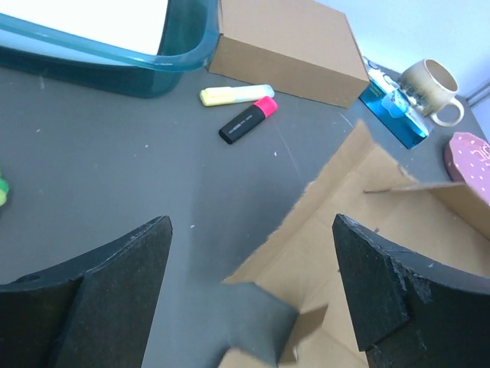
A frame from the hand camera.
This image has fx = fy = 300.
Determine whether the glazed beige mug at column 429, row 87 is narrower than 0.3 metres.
Yes
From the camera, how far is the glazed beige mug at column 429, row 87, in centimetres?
Approximately 53 centimetres
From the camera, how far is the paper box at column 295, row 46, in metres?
Approximately 0.44 metres
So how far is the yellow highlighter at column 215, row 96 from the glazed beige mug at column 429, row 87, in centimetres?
Approximately 39 centimetres
